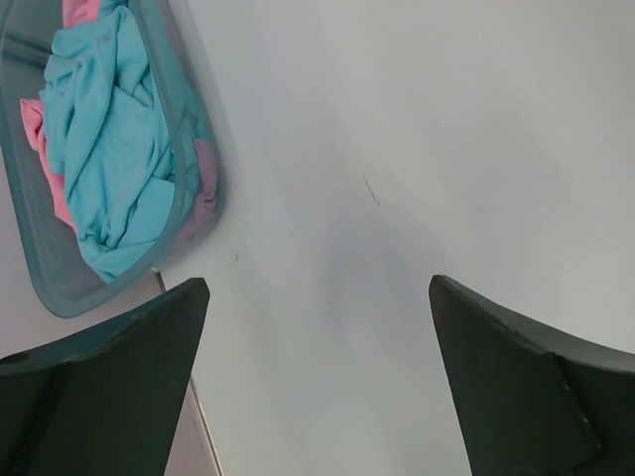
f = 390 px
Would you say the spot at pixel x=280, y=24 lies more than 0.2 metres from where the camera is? yes
